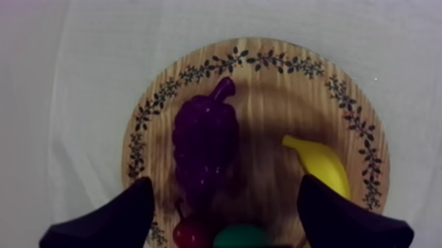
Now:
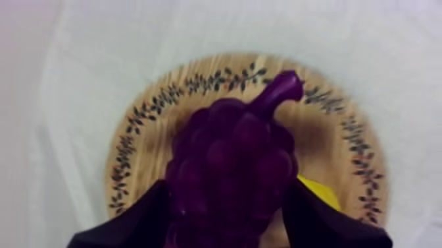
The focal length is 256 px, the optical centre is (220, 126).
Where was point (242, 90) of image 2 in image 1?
[230, 72]
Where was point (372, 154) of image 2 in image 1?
[360, 108]
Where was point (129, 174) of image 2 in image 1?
[144, 168]
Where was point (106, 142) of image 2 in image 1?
[119, 144]
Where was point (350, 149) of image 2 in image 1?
[339, 106]
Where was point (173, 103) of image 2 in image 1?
[172, 95]
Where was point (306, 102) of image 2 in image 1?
[289, 71]
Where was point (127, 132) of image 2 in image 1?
[137, 129]
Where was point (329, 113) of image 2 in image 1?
[312, 76]
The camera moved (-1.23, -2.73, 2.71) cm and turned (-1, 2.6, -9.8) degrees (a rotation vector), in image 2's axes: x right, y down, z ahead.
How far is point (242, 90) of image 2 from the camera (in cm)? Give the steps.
In image 1: (230, 72)
Lens distortion: small
Without the rotation = (230, 72) rotated by (1, -2.6, 9.8) degrees = (228, 69)
Shift in y = 69 - 90 = -21 px
Pixels from centre = 69 - 126 = -57 px
Depth = (focal length · move down - pixels from centre · move ahead) / shift = (256 · (-2.73) - (-57) · 2.71) / (-21) = (-698.88 - (-154.47)) / (-21) = -544.41 / (-21) = 25.9 cm
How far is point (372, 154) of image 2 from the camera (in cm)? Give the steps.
In image 1: (360, 108)
Lens distortion: too large to triangulate
Estimated depth ≈ 22.3 cm
